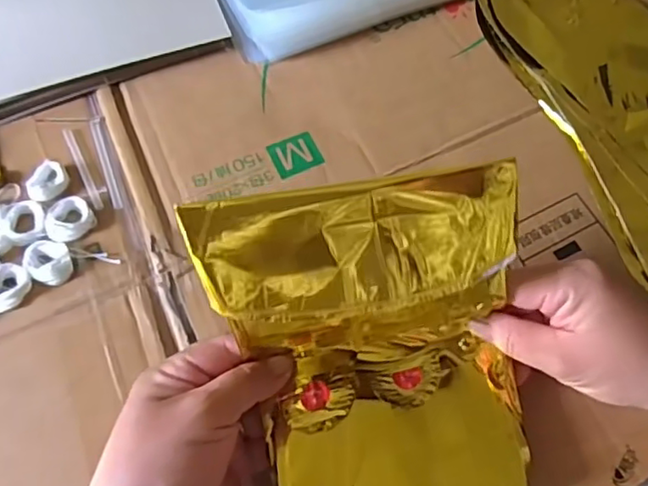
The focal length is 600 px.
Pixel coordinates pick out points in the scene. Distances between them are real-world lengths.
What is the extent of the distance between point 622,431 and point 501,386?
0.080 metres

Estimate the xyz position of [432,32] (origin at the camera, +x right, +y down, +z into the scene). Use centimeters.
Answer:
(9.3, -18.0, 49.0)

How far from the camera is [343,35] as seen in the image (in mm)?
502

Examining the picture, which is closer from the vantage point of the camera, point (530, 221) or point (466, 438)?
point (466, 438)

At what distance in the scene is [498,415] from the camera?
0.320 m

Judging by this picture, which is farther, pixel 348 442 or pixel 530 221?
pixel 530 221

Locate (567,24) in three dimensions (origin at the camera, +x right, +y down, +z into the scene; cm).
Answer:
(20.3, -18.3, 46.0)

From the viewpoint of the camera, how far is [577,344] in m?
0.290

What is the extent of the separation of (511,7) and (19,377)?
434 mm

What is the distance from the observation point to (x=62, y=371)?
39.2 cm

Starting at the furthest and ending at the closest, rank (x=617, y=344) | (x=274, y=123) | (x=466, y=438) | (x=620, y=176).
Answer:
(x=274, y=123)
(x=620, y=176)
(x=466, y=438)
(x=617, y=344)

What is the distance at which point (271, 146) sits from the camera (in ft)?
1.480

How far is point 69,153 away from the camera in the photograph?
0.473 metres

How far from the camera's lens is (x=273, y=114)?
467mm

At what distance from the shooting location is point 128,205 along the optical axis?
0.447 m

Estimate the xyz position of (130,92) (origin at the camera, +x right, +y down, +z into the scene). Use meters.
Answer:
(-0.147, -0.120, 0.498)

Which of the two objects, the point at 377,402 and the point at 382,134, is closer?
the point at 377,402

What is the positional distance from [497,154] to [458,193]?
0.589ft

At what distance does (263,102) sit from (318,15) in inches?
3.48

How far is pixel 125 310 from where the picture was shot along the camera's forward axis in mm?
408

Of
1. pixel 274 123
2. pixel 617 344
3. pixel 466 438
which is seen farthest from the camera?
pixel 274 123

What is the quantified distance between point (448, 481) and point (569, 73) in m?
0.313

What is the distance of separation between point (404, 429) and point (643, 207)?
0.739 ft
